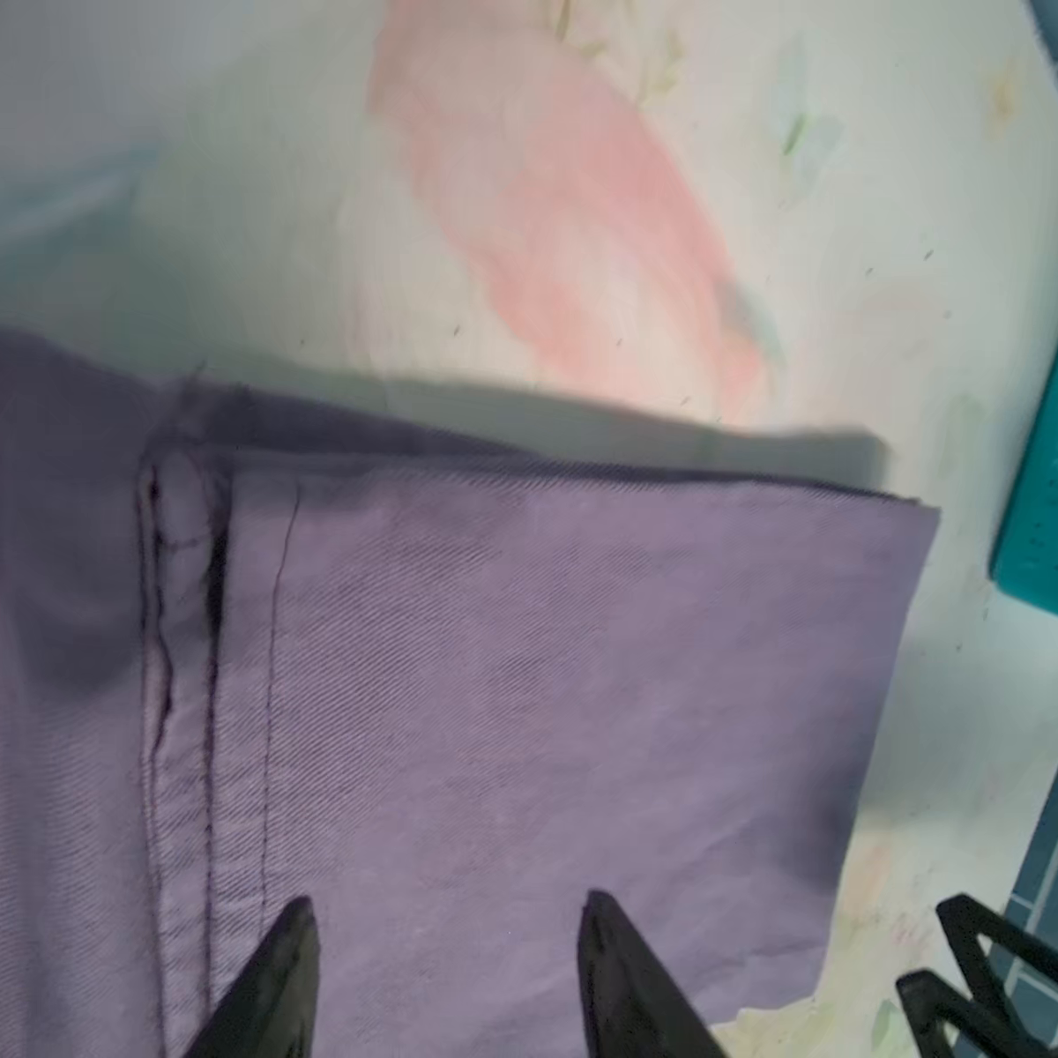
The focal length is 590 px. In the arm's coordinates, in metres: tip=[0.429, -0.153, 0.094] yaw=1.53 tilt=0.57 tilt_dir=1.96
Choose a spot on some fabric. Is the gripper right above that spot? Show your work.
Fabric: at (83, 663)
Where the gripper would land: (315, 725)
Gap right in the image ≈ -0.046 m
Gap up in the image ≈ 0.022 m
Image right, in the arm's axes = (cos(yaw), sin(yaw)) = (cos(1.53), sin(1.53)) = (0.041, 0.999)
Image up, in the arm's axes = (-sin(yaw), cos(yaw)) = (-0.999, 0.041)
Move = gap right × image right + gap up × image up = -0.046 × (0.041, 0.999) + 0.022 × (-0.999, 0.041) = (-0.024, -0.045) m
Target = tip + move = (0.429, -0.153) + (-0.024, -0.045) = (0.405, -0.198) m
Length of the move = √((-0.024)² + (-0.045)²) = 0.051 m
Lined up (within 0.02 m)? 0.051 ≥ 0.02, so no
